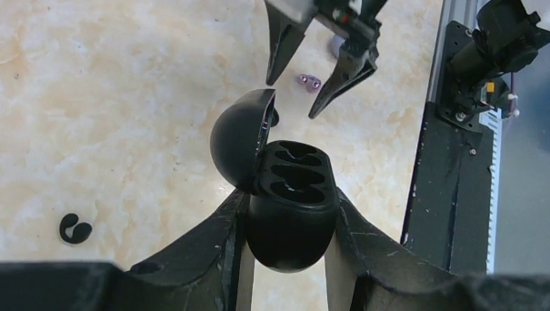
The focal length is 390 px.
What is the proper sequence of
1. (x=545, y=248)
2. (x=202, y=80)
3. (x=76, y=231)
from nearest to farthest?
(x=76, y=231), (x=202, y=80), (x=545, y=248)

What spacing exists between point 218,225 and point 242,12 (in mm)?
447

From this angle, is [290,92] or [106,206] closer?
[106,206]

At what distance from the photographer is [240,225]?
10.8cm

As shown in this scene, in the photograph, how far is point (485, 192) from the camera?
51.7cm

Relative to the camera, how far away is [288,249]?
0.328ft

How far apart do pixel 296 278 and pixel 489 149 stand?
348mm

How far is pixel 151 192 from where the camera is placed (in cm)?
38.3

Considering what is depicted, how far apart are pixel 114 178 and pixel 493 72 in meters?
0.496

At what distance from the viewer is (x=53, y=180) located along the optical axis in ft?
1.179

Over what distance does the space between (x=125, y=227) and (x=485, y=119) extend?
1.666 ft

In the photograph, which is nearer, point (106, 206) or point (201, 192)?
point (106, 206)

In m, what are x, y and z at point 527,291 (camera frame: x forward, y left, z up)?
(0.032, -0.021, -0.011)

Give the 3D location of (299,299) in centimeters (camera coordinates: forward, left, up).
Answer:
(39.2, -2.5, -14.3)

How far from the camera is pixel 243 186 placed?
4.49 inches

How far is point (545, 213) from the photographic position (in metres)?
0.542

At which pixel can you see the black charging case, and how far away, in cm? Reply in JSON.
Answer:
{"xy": [289, 218], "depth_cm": 9.9}

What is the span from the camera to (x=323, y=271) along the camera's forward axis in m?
0.410
